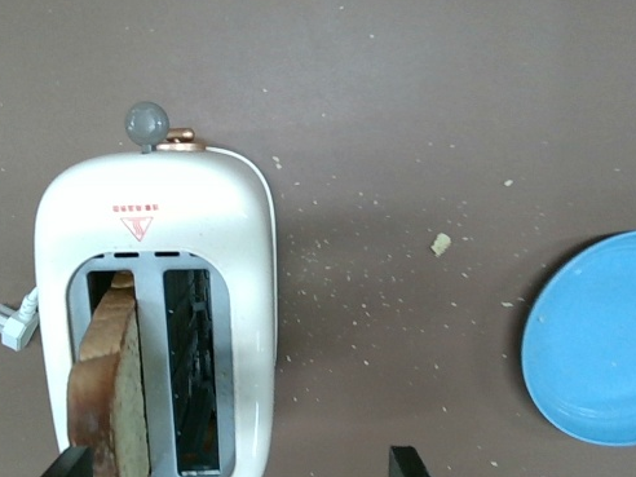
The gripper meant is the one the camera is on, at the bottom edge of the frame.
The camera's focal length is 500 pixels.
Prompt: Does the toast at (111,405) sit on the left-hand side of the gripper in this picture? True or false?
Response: true

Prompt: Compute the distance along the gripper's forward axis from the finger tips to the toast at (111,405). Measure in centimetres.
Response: roughly 5.3 centimeters

